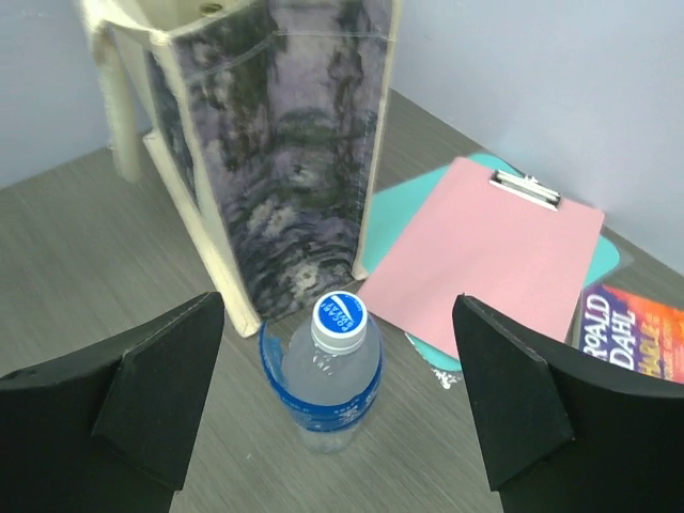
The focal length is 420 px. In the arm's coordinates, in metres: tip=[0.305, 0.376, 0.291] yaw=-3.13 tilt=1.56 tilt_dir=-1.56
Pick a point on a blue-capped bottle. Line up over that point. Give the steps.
Blue-capped bottle: pixel (333, 358)
Where the gripper would land: (325, 433)
Error right in the picture ≈ 0.002 m
Error up in the picture ≈ 0.024 m
Picture right, in the arm's axes = (cos(yaw), sin(yaw)) = (cos(-3.13), sin(-3.13)) = (-1.000, -0.012)
Picture up, in the arm's axes = (-sin(yaw), cos(yaw)) = (0.012, -1.000)
Move = error right * picture right + error up * picture up = 0.002 * (-1.000, -0.012) + 0.024 * (0.012, -1.000) = (-0.002, -0.024) m
Target = tip + move = (0.305, 0.376) + (-0.002, -0.024) = (0.303, 0.352) m
Distance to move = sqrt((-0.002)^2 + (-0.024)^2) = 0.024 m
Lined up already (within 0.02 m)? 0.024 >= 0.02, so no
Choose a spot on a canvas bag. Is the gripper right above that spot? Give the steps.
Canvas bag: pixel (262, 93)
Where the gripper would land: (325, 433)
Error right in the picture ≈ -0.049 m
Error up in the picture ≈ 0.168 m
Picture right, in the arm's axes = (cos(yaw), sin(yaw)) = (cos(-3.13), sin(-3.13)) = (-1.000, -0.012)
Picture up, in the arm's axes = (-sin(yaw), cos(yaw)) = (0.012, -1.000)
Move = error right * picture right + error up * picture up = -0.049 * (-1.000, -0.012) + 0.168 * (0.012, -1.000) = (0.051, -0.167) m
Target = tip + move = (0.305, 0.376) + (0.051, -0.167) = (0.356, 0.209) m
Distance to move = sqrt(0.051^2 + (-0.167)^2) = 0.175 m
Lined up (within 0.02 m)? 0.175 >= 0.02, so no
